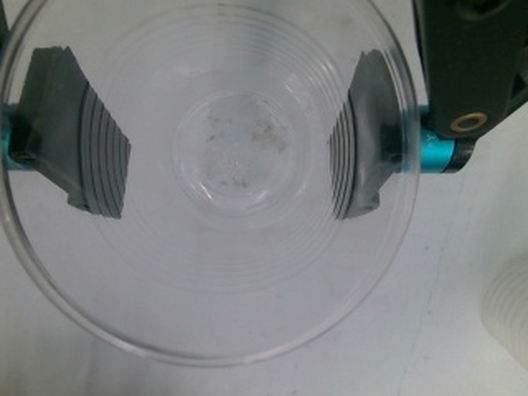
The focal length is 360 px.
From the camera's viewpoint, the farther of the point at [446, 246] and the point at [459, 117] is the point at [446, 246].
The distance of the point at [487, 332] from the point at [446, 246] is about 0.08 metres.
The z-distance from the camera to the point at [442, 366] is 0.26 metres.
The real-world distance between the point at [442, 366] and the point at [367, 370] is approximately 0.06 metres.
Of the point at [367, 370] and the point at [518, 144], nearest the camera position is the point at [518, 144].
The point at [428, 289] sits 0.24 metres from the camera.
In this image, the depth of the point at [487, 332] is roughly 0.25 metres.
